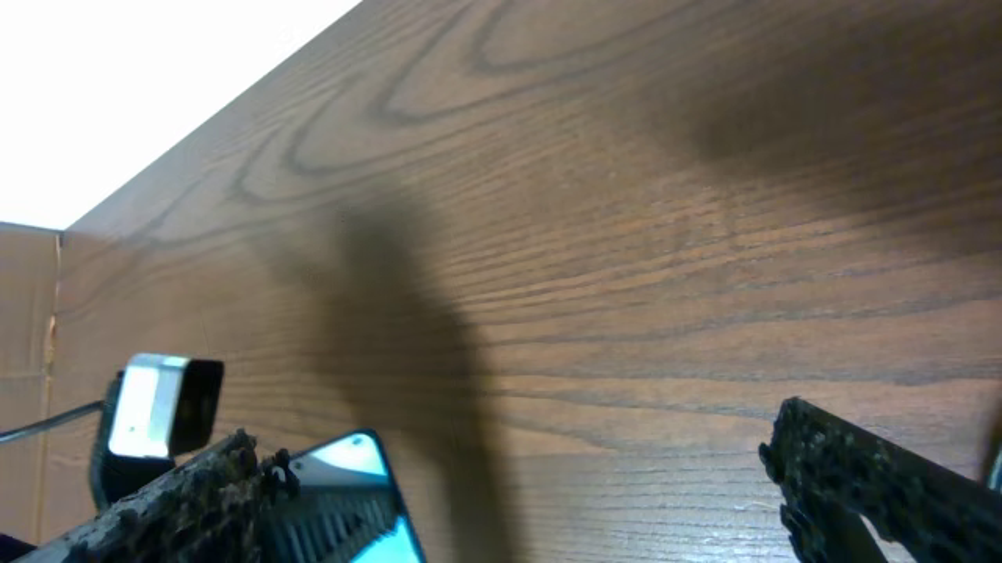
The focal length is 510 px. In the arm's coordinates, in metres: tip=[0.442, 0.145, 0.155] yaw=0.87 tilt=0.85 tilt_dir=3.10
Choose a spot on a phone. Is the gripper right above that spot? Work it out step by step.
Phone: pixel (342, 523)
Spot straight below the gripper: (705, 419)
Offset right in the image ≈ -0.134 m
Offset up in the image ≈ -0.045 m
Image right, in the arm's axes = (cos(yaw), sin(yaw)) = (cos(0.87), sin(0.87)) = (0.645, 0.764)
Image up, in the arm's axes = (-sin(yaw), cos(yaw)) = (-0.764, 0.645)
Move = offset right × image right + offset up × image up = -0.134 × (0.645, 0.764) + (-0.045) × (-0.764, 0.645) = (-0.052, -0.131) m
Goal = tip + move = (0.442, 0.145) + (-0.052, -0.131) = (0.390, 0.014) m
Length of the move = √((-0.052)² + (-0.131)²) = 0.141 m
Lined up (within 0.02 m)? 0.141 ≥ 0.02, so no
